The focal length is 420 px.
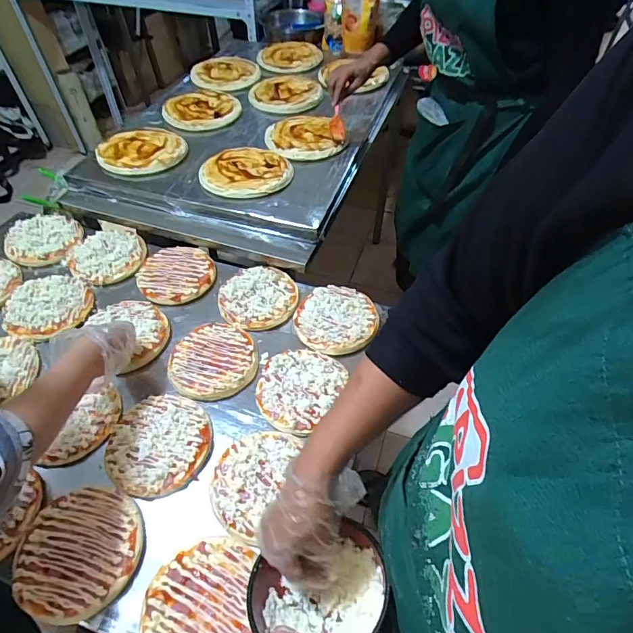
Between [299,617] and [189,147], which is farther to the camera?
[189,147]

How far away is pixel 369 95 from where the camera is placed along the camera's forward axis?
1271 millimetres

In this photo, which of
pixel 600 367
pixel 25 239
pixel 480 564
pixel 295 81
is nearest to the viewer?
pixel 600 367

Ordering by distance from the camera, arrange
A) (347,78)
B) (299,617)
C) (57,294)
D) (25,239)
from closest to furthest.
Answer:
1. (299,617)
2. (57,294)
3. (25,239)
4. (347,78)

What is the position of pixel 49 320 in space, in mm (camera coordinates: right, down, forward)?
(-487, 8, 769)

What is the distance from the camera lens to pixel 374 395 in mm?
389

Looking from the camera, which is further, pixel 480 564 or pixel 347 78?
pixel 347 78

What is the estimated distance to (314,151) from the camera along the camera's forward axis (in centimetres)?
101.4

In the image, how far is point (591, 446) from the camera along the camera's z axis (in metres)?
0.160

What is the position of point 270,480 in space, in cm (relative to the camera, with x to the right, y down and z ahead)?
(-6.3, 22.5, 57.8)

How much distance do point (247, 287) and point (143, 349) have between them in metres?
0.218

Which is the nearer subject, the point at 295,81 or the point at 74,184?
the point at 74,184

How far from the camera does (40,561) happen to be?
52.4 centimetres

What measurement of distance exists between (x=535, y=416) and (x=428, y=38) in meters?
1.024

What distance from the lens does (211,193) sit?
2.990 ft

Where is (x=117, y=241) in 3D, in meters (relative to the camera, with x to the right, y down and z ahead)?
(-0.428, -0.161, 0.908)

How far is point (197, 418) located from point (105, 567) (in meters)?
0.210

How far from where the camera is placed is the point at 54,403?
499 mm

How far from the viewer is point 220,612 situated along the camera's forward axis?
0.494 metres

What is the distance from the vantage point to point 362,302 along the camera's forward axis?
0.790 m

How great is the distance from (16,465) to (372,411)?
353 mm

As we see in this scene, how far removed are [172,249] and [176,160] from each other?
0.242 m

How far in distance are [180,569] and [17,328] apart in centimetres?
53.0
